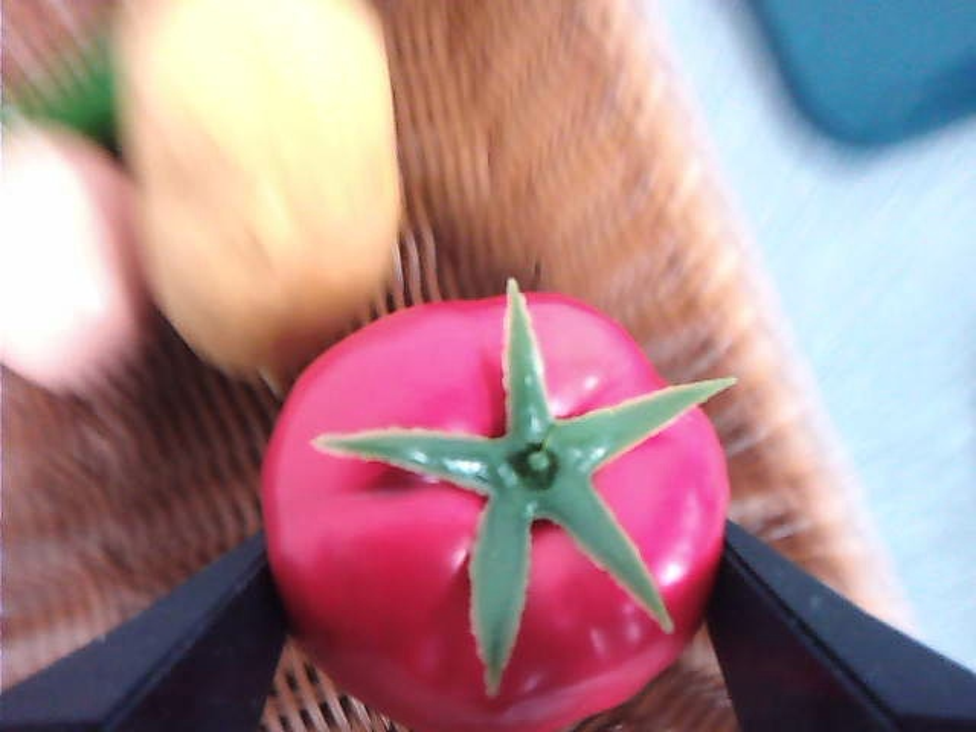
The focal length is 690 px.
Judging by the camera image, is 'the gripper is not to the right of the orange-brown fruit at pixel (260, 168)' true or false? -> false
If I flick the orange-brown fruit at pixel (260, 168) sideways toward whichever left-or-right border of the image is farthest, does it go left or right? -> right
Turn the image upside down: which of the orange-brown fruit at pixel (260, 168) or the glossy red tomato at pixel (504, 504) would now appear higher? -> the glossy red tomato
